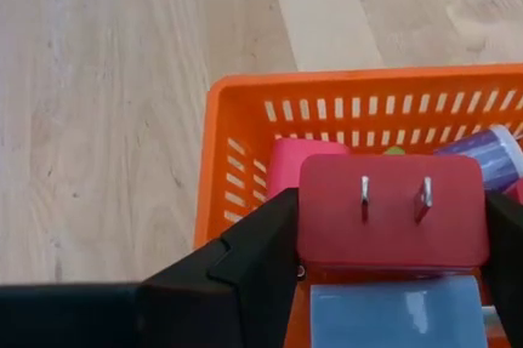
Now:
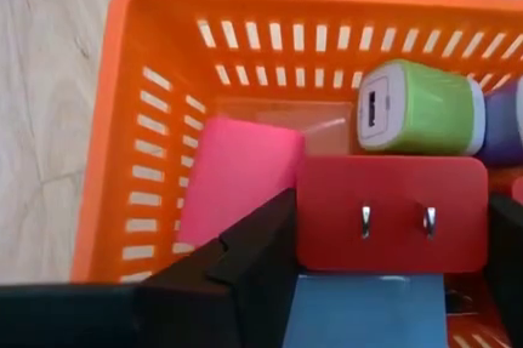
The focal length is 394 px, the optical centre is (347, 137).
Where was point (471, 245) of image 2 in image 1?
moved
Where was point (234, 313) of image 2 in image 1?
on the gripper
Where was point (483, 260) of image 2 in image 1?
on the gripper
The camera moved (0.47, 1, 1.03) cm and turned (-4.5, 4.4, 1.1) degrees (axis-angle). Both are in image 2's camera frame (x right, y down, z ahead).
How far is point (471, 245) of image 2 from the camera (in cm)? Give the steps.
In image 1: it moved, so can't triangulate
Depth by eye ≈ 9.2 cm
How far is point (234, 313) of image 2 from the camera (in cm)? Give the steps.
In image 1: it moves with the camera, so can't triangulate
Depth by eye ≈ 5.9 cm
